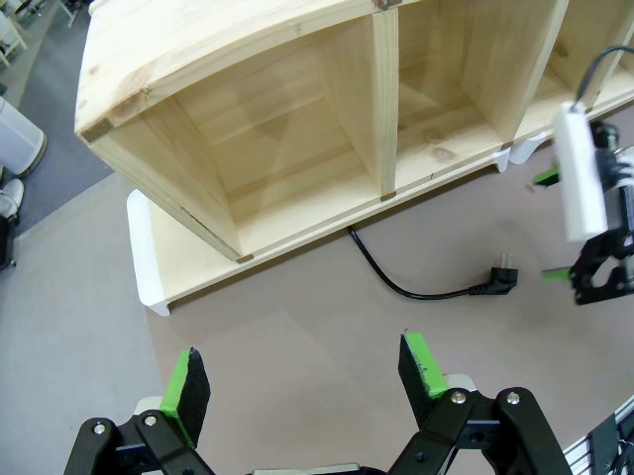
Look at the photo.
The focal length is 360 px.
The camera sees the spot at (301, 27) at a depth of 18 centimetres.
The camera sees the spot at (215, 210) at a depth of 38 centimetres.
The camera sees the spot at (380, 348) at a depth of 43 centimetres.
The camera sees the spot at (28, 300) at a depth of 97 centimetres.
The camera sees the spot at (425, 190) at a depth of 45 centimetres.
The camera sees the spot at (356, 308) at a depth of 46 centimetres.
